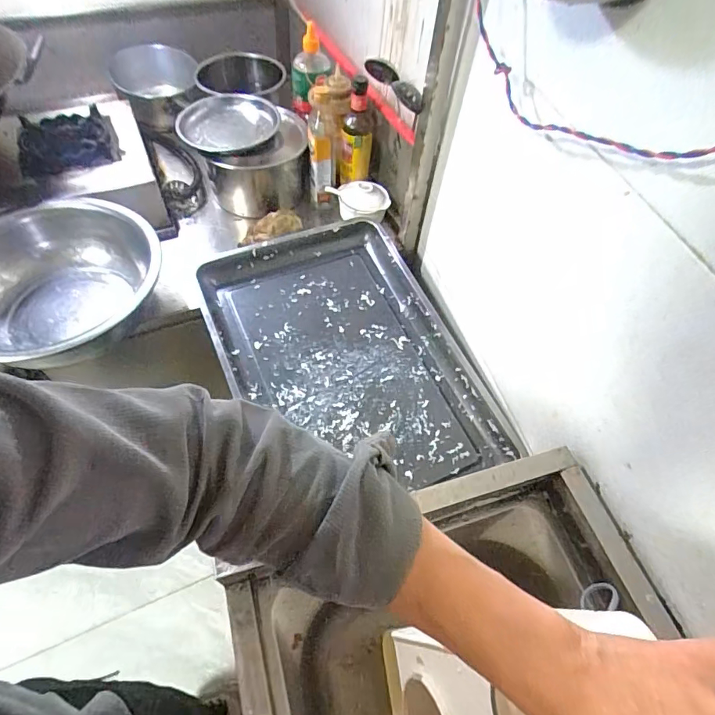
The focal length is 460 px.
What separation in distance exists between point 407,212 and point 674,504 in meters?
0.696

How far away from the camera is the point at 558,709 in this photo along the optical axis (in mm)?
238

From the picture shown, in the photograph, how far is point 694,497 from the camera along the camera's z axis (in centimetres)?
46.3

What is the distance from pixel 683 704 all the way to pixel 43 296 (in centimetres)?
104.6

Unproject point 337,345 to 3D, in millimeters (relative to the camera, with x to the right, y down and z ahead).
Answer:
(-37, -23, 856)

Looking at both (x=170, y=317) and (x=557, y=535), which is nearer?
(x=557, y=535)

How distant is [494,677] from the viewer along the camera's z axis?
250 millimetres

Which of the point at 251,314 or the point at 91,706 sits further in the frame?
the point at 251,314

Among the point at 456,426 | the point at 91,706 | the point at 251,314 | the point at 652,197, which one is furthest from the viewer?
the point at 251,314

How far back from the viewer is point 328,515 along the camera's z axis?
0.258 meters

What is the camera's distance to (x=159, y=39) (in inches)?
51.88

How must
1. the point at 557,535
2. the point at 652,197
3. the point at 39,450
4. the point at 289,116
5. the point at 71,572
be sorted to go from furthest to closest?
the point at 71,572, the point at 289,116, the point at 557,535, the point at 652,197, the point at 39,450

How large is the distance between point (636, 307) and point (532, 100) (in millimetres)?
295

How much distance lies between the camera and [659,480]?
50.0 centimetres

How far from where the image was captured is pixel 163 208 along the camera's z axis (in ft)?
3.153

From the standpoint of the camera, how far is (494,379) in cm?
83.7

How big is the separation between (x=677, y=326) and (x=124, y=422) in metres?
0.478

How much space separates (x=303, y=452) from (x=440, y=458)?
1.733 feet

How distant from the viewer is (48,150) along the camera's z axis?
990mm

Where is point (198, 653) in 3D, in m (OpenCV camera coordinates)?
(-0.419, 0.779, 1.202)

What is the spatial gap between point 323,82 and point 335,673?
3.530 feet

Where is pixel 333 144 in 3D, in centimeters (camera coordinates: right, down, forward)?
(-5.1, -45.3, 97.1)

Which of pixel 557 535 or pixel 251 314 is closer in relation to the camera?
pixel 557 535
